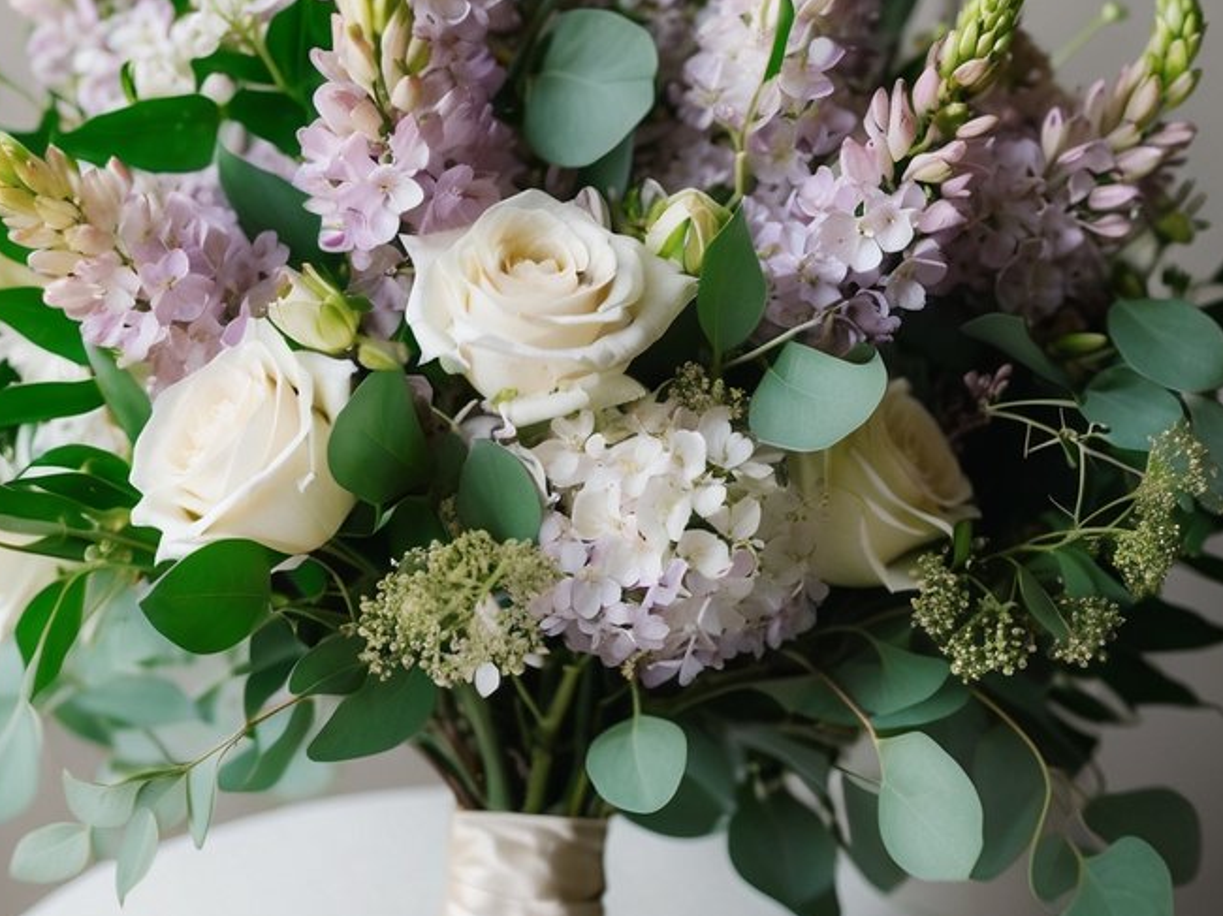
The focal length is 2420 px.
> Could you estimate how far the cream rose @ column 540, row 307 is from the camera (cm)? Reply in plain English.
Relative to the camera, the cream rose @ column 540, row 307 sits at a depth of 67.5 centimetres.
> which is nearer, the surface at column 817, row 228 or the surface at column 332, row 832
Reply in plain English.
Of the surface at column 817, row 228 and the surface at column 332, row 832, the one in front from the camera's view is the surface at column 817, row 228.
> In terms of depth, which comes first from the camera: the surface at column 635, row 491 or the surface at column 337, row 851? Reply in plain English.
Of the two, the surface at column 635, row 491 and the surface at column 337, row 851, the one nearest the camera is the surface at column 635, row 491.
